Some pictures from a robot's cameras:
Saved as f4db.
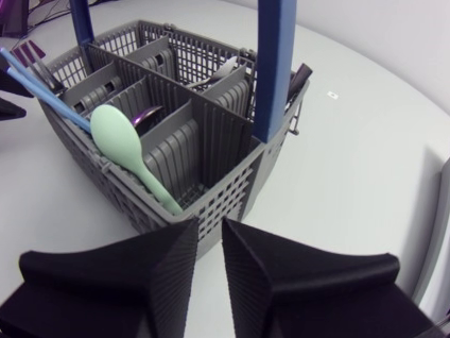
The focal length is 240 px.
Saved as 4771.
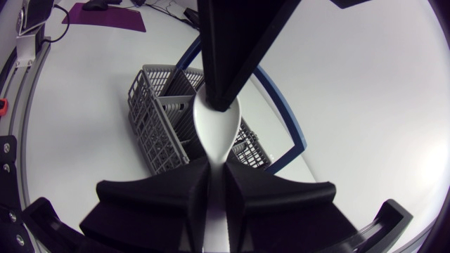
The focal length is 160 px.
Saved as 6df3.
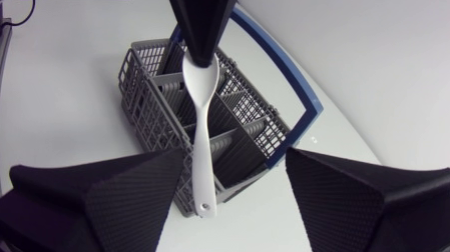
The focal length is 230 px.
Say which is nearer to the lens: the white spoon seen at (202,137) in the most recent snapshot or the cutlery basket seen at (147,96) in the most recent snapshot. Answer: the white spoon
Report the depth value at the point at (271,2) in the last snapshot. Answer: 826 millimeters
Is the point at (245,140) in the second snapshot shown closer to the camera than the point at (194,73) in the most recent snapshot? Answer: no
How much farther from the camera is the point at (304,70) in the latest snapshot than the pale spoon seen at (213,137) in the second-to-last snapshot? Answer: 699 millimeters
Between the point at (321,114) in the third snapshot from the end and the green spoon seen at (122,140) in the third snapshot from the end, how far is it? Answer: 299 millimeters
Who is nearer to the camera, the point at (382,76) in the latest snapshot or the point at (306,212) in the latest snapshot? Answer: the point at (306,212) in the latest snapshot
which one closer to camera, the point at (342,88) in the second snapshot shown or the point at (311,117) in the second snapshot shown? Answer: the point at (342,88) in the second snapshot shown
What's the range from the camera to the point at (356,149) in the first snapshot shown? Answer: 298 millimeters
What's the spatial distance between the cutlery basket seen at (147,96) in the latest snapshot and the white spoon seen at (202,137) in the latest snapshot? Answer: 135 millimeters
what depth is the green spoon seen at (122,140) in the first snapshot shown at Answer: 117 millimeters
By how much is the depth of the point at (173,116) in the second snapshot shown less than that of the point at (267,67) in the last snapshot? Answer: 404 millimeters
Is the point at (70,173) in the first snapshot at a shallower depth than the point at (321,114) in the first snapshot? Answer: yes
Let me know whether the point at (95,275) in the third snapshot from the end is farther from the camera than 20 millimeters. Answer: yes
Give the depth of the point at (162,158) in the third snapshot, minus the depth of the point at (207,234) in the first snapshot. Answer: -72 millimeters
